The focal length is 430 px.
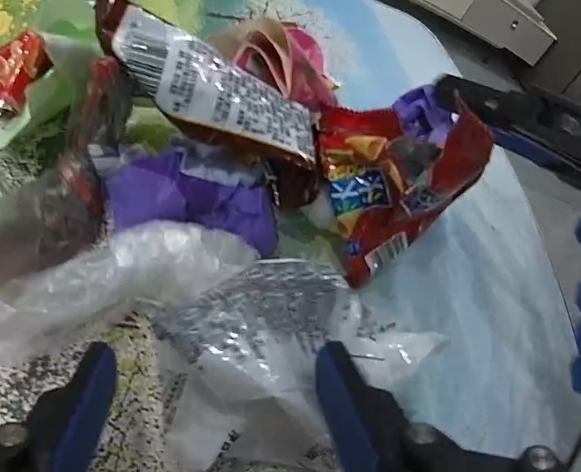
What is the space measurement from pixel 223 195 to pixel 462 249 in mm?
156

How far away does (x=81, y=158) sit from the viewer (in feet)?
0.450

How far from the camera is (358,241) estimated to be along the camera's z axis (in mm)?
179

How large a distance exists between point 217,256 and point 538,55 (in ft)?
8.098

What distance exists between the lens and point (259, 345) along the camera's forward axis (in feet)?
0.397

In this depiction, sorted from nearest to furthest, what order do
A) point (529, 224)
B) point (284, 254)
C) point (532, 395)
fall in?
point (284, 254) < point (532, 395) < point (529, 224)

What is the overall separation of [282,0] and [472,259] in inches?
9.79

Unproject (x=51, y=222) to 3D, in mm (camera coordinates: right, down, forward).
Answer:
(-79, -5, 127)

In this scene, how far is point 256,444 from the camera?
0.132 metres

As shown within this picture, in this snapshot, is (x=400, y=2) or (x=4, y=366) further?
(x=400, y=2)

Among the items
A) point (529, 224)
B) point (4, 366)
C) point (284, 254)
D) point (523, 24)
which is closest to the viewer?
point (4, 366)

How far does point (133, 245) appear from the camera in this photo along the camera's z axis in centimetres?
12.4

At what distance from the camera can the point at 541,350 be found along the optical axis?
0.755 ft

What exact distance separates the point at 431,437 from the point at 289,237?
12.1cm

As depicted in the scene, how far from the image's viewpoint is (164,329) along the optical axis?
13.3 centimetres

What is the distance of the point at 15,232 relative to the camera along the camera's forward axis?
0.392 ft

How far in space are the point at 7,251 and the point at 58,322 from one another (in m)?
0.031

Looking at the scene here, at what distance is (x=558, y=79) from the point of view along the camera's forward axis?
183.7 cm

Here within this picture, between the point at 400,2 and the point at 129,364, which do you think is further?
the point at 400,2

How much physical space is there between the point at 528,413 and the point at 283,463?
0.500ft

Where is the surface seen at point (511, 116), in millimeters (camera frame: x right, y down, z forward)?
(103, -54, 174)

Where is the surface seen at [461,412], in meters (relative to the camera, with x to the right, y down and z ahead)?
(0.084, 0.082, 0.181)

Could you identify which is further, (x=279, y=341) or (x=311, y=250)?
(x=311, y=250)
